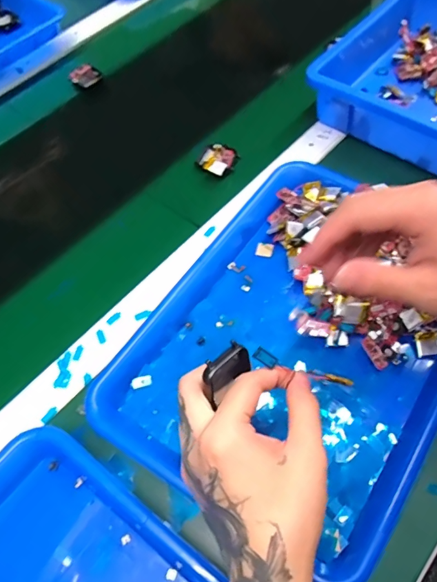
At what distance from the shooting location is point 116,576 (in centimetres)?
29.6

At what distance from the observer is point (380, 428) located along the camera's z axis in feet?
1.034

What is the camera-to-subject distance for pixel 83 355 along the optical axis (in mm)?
397

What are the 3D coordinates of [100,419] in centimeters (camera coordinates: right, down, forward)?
(-9.1, 10.3, 33.3)

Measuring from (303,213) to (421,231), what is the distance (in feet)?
0.664

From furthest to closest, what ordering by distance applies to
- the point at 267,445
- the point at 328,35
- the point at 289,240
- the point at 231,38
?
the point at 328,35, the point at 231,38, the point at 289,240, the point at 267,445

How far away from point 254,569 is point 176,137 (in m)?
1.357

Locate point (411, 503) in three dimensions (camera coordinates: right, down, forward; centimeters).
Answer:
(14.6, 16.2, 28.8)

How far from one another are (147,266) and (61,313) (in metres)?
0.153

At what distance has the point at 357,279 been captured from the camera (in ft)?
0.747

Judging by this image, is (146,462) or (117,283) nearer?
(146,462)

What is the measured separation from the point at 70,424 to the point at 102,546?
0.337 feet

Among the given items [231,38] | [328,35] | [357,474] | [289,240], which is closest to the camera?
[357,474]

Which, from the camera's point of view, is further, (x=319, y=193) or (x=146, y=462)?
(x=319, y=193)

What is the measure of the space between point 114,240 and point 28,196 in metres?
0.483

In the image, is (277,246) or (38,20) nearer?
(277,246)

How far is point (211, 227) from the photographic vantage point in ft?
1.495

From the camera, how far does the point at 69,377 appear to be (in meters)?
0.389

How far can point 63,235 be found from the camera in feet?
3.738

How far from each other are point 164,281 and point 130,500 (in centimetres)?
20.6

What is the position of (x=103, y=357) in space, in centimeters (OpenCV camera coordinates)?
(-10.3, 6.3, 39.4)

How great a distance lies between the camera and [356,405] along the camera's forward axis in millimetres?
328

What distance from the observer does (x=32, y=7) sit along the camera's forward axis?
0.681 m
